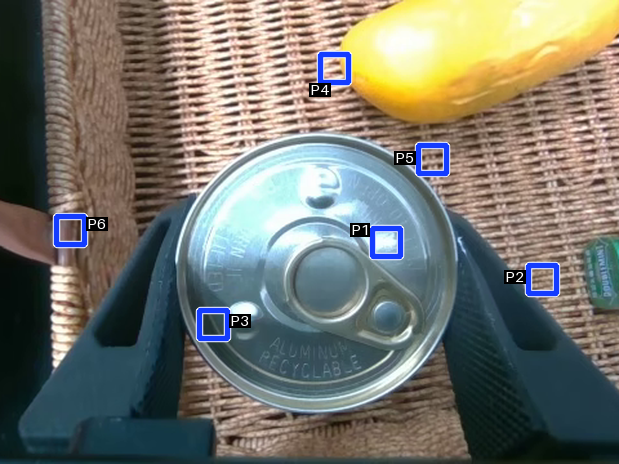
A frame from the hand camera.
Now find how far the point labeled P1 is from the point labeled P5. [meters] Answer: 0.120 metres
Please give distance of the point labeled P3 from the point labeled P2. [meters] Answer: 0.167 metres
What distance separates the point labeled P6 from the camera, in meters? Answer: 0.130 metres
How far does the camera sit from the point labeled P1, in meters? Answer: 0.105 metres
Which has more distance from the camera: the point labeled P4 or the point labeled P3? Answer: the point labeled P4
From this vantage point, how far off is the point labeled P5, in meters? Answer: 0.211 metres
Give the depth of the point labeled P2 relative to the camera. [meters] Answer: 0.204 metres
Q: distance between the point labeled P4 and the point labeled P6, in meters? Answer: 0.149 metres
